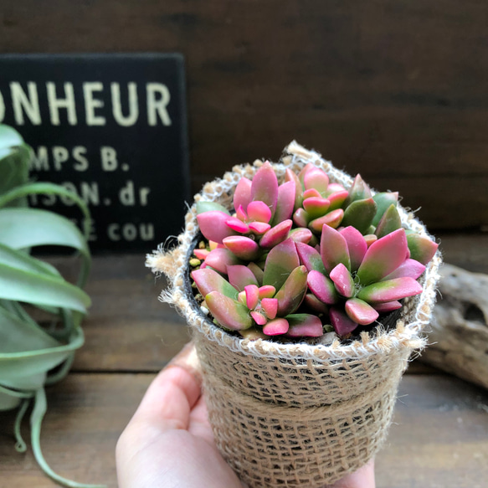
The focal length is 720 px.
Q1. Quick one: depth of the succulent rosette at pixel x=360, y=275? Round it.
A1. about 10 inches

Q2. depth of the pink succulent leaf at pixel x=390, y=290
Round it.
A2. about 9 inches

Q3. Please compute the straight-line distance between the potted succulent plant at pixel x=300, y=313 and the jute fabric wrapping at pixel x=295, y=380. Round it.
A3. about 1 inch

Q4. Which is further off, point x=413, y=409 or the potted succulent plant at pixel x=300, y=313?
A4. point x=413, y=409

